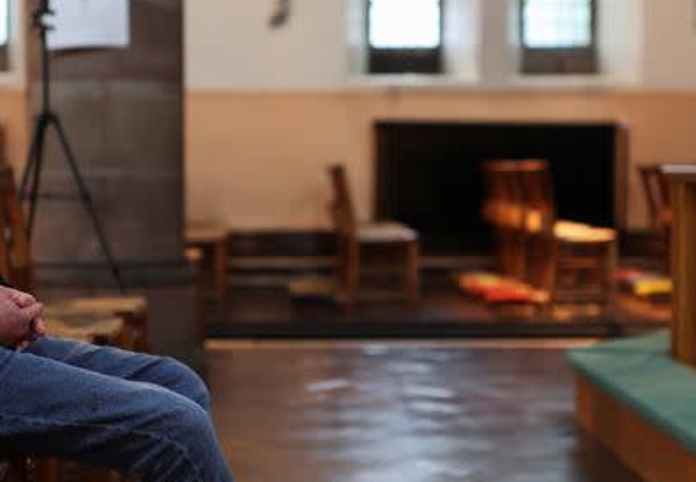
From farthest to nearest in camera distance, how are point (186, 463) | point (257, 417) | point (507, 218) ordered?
point (507, 218) > point (257, 417) > point (186, 463)

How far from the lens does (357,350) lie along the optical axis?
7157 mm

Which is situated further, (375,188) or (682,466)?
(375,188)

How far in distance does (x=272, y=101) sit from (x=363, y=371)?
17.4 ft

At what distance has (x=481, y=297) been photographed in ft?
31.5

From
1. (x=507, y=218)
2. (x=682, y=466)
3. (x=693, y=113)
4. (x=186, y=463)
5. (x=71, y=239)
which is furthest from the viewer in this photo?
(x=693, y=113)

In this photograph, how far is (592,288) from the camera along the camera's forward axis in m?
9.35

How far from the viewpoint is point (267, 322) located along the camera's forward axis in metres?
8.15

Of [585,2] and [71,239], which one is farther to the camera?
[585,2]

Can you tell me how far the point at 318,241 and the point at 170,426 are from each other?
9.15 m

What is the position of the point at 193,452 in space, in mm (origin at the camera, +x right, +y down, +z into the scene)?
(-240, 329, 2289)

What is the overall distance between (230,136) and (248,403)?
19.8ft

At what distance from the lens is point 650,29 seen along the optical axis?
1151 cm

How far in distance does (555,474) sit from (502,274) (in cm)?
639

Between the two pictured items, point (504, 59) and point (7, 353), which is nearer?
point (7, 353)

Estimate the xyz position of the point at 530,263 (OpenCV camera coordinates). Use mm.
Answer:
(1259, 158, 10157)

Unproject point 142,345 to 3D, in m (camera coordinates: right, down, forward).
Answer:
(-0.63, 0.32, 4.53)

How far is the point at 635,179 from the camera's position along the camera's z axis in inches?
450

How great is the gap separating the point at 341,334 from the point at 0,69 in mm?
5312

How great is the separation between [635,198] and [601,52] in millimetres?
1411

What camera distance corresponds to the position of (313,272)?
11.2m

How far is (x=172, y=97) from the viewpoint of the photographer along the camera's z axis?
6.33 meters

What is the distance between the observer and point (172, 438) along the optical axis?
89.7 inches
